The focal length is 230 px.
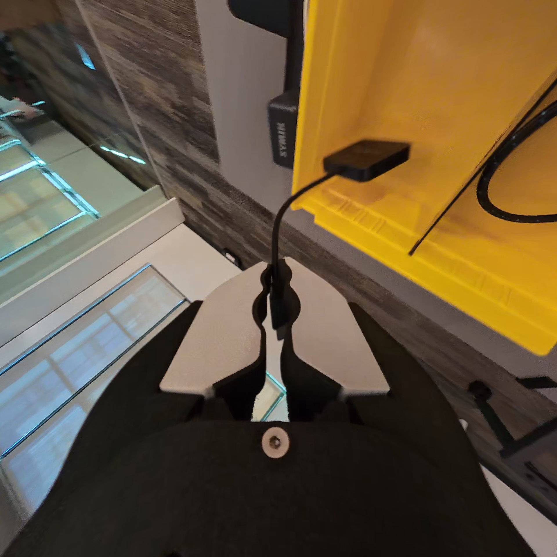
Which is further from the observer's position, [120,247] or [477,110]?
[120,247]

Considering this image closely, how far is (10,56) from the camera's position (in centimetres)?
334.5

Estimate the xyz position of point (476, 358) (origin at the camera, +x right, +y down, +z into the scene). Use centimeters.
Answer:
(118.9, 47.9, 140.6)

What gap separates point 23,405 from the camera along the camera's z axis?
222.0 cm

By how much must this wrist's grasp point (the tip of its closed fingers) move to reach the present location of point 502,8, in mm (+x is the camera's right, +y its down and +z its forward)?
(154, -176, 16)

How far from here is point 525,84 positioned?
174 millimetres

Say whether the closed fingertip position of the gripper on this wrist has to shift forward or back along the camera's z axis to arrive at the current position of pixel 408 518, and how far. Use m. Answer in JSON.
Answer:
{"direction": "back", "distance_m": 0.104}

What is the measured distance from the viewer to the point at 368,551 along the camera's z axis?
0.037 metres

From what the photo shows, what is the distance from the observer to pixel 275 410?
2293 mm

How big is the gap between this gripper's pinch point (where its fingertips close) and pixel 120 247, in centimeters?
324.8

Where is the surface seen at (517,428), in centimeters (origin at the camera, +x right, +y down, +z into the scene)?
(158.5, 99.8, 155.1)

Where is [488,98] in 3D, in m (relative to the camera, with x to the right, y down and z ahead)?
(0.171, -0.147, 0.190)

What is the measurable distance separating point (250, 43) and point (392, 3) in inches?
6.95

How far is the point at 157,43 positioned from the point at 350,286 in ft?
6.438

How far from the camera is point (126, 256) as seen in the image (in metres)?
2.911

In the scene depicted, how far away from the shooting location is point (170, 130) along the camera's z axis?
195.8 cm

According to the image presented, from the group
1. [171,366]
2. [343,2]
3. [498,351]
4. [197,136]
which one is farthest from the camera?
[197,136]

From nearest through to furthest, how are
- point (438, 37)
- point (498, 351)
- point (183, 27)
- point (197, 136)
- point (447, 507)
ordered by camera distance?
point (447, 507)
point (438, 37)
point (498, 351)
point (183, 27)
point (197, 136)

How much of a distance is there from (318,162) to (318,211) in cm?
5.3

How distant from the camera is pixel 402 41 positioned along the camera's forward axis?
7.96 inches

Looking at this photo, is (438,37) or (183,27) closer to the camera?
(438,37)

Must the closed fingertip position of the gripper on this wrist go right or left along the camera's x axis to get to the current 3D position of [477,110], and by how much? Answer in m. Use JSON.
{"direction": "right", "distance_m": 0.171}

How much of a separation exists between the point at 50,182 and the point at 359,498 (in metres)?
5.274

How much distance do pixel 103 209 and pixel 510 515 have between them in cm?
545.0

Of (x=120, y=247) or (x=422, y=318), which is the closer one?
(x=422, y=318)

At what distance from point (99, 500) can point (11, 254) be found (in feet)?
14.813

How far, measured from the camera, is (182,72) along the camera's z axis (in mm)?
1413
